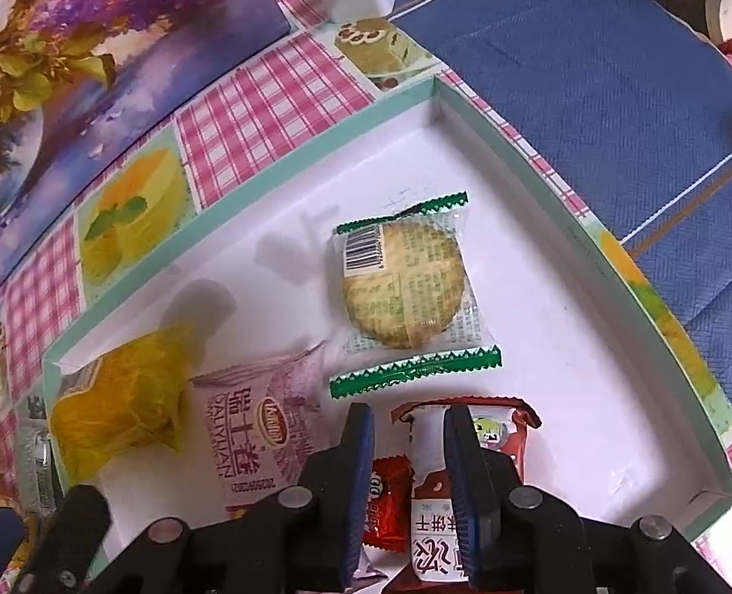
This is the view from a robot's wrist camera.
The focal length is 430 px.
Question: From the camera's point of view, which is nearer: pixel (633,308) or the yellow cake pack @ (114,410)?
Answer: pixel (633,308)

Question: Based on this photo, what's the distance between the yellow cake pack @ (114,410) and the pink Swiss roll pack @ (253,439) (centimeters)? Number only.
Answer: 8.3

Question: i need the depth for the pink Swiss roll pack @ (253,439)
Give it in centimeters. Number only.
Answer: 14.8

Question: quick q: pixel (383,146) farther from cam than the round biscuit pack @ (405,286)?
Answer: Yes.

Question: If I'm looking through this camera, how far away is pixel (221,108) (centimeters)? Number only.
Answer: 28.1

